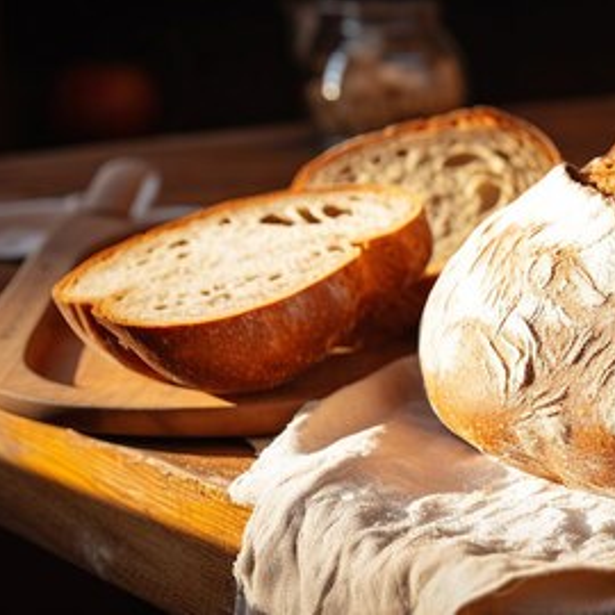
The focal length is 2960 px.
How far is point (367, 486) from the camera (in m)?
1.048
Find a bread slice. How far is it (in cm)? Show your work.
Pixel: (253, 285)
Edge pixels: (71, 322), (427, 249)
Apparent size = sqrt((427 - 71)**2 + (322 - 249)**2) = 363 px
True size ~ 14.6 cm
Depth = focal length * true size / apparent size = 2960 * 14.6 / 363 = 119.1 cm
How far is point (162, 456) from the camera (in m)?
1.119
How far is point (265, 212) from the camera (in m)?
1.266
